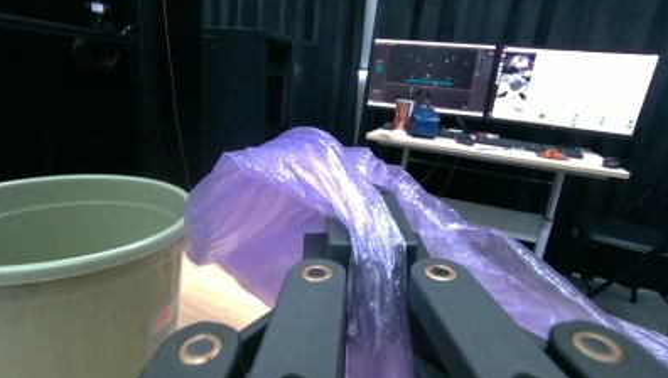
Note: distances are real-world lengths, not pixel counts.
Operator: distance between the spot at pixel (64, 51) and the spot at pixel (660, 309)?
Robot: around 2811 mm
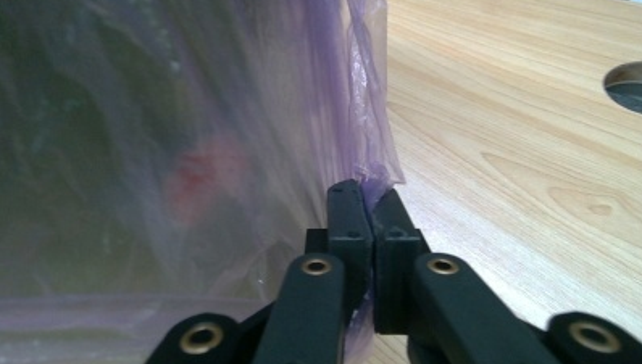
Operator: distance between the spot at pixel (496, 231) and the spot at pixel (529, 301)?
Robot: around 36 mm
